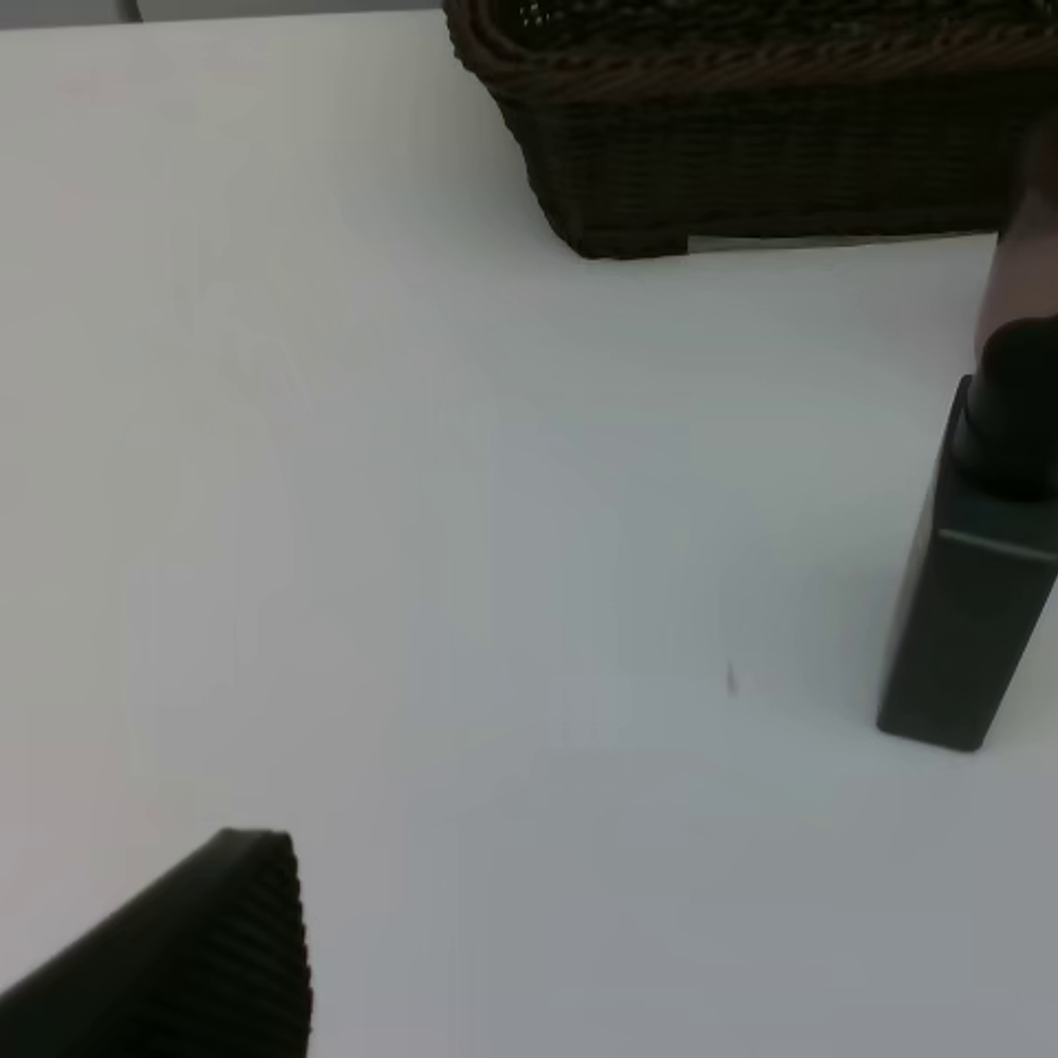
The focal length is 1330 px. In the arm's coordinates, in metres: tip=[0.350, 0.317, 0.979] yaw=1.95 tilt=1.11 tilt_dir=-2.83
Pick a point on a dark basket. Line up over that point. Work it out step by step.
Dark basket: at (668, 122)
Going straight down, the gripper lands: below the picture
Offset right in the picture: about 0.007 m
Offset up in the picture: about 0.356 m
Picture right, in the arm's axes = (cos(yaw), sin(yaw)) = (cos(1.95), sin(1.95)) = (-0.370, 0.929)
Picture up, in the arm's axes = (-sin(yaw), cos(yaw)) = (-0.929, -0.370)
Move = offset right * picture right + offset up * picture up = 0.007 * (-0.370, 0.929) + 0.356 * (-0.929, -0.370) = (-0.333, -0.125) m
Target = tip + move = (0.350, 0.317) + (-0.333, -0.125) = (0.017, 0.192) m
Length of the move = sqrt((-0.333)^2 + (-0.125)^2) = 0.356 m
Already lined up (within 0.02 m)? 0.356 >= 0.02, so no
